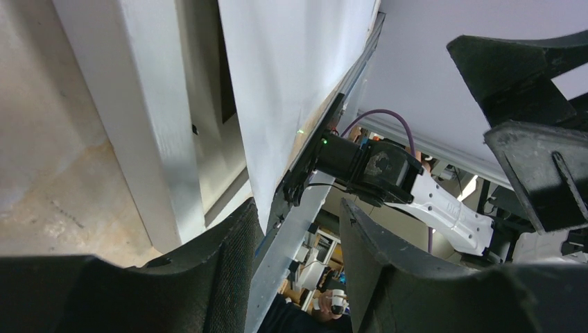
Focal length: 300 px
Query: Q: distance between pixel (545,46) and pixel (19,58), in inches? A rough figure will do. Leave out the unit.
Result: 11
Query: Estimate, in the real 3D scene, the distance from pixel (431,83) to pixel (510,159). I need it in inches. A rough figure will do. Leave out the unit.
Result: 22
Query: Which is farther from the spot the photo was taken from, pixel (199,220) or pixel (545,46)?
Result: pixel (545,46)
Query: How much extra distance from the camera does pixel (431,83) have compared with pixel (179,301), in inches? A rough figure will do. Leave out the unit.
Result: 24
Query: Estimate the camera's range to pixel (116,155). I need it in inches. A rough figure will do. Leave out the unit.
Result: 5
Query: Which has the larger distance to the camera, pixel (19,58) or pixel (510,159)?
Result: pixel (510,159)
